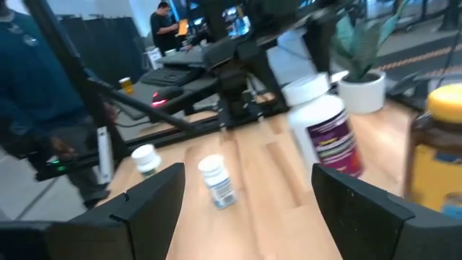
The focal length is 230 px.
If the items were listed from top to bottom as they appear in the image, would the yellow cap at (x=445, y=97) come after the yellow-capped amber bottle at (x=434, y=170)?
no

If the white bottle at (x=316, y=115) got shoved toward the yellow-capped amber bottle at (x=434, y=170), would it move to the right from the camera's view?
yes

When shrinking the frame from the right edge only, which survives the crop longest, the yellow-capped amber bottle at (x=434, y=170) or the white bottle at (x=316, y=115)?
the white bottle

Taking min over x of the image's centre point and the yellow cap at (x=445, y=97), which would be picked, the object or the centre?
the centre

